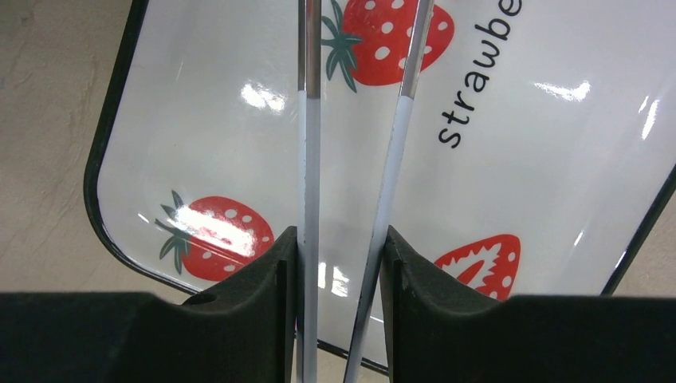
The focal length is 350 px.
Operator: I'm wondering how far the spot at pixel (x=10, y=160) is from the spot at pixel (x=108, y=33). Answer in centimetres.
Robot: 9.2 cm.
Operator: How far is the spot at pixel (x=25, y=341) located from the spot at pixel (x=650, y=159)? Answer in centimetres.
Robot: 23.2 cm.
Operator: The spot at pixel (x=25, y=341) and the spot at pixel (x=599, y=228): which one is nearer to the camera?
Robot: The spot at pixel (x=25, y=341).
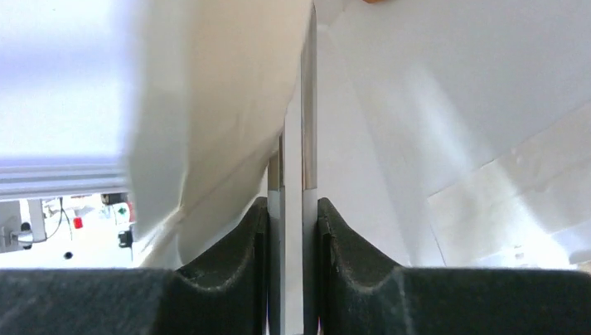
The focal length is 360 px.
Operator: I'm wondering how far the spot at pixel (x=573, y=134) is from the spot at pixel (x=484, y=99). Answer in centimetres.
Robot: 4.6 cm.
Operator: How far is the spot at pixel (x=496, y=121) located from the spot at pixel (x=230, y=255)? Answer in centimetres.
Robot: 16.2 cm.
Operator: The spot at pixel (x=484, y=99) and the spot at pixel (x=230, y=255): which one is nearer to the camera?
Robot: The spot at pixel (x=230, y=255).
